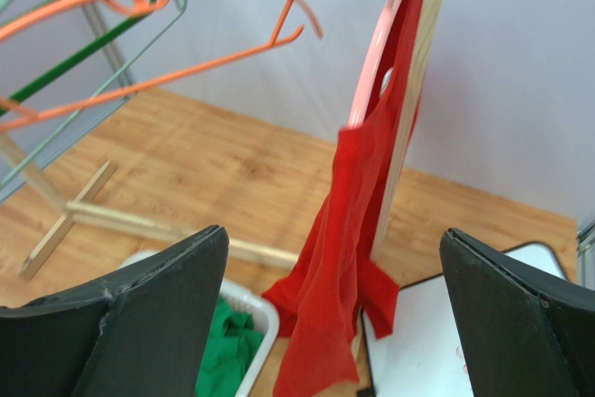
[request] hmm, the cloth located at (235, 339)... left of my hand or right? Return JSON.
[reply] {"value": "left"}
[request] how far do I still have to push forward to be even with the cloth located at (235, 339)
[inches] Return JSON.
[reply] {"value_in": 2.9}
